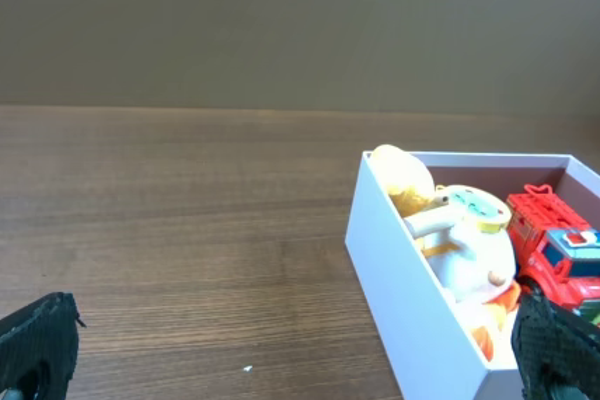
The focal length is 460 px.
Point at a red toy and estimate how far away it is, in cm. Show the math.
Location: (567, 254)
Opposite edges: (527, 288), (586, 223)
Size in the image = √((586 − 527)² + (288 − 223)²) = 88 px
Actual size ≈ 6.4 cm
Distance = focal length × actual size / size in the image = 460 × 6.4 / 88 = 33.5 cm
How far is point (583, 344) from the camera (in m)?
0.07
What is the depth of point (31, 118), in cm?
53.4
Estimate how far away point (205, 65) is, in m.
0.58
